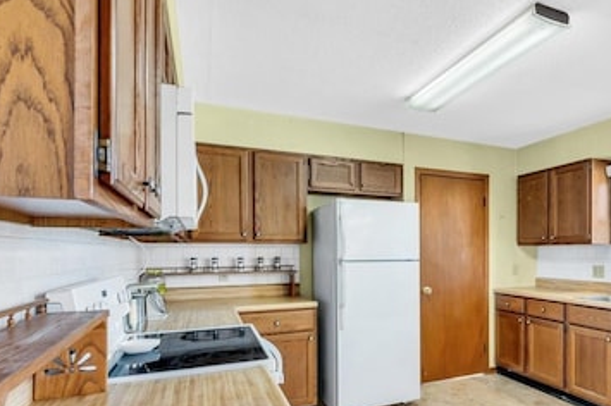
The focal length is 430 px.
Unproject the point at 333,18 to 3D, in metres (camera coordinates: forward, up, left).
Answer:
(2.11, 0.88, -0.16)

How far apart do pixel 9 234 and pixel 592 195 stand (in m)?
3.74

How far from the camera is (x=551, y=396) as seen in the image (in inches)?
124

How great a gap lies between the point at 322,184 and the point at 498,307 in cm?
211

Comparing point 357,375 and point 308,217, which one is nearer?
point 357,375

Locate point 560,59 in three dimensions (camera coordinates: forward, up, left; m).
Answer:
(2.25, 0.83, -1.46)

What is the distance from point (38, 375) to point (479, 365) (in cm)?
371

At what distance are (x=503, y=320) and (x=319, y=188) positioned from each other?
2.18 metres

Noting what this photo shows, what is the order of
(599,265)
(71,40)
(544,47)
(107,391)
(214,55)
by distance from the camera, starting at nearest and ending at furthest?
1. (71,40)
2. (107,391)
3. (544,47)
4. (214,55)
5. (599,265)

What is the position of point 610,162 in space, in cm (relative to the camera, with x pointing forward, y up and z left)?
(332, 36, -267)

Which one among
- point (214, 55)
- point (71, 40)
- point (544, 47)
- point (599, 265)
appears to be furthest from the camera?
point (599, 265)

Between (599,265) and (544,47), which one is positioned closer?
(544,47)

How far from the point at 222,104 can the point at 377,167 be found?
1358 millimetres

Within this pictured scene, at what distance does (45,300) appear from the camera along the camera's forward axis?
138cm

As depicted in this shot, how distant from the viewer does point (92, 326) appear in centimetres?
121

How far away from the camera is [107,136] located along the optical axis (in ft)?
2.47

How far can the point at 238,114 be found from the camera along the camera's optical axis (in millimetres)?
3587

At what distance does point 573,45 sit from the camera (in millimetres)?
2097

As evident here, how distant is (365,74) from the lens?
2703mm

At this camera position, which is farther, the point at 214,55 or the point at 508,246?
the point at 508,246

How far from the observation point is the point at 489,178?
4.11 meters

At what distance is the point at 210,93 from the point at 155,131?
6.40 feet

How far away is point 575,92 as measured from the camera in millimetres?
2691
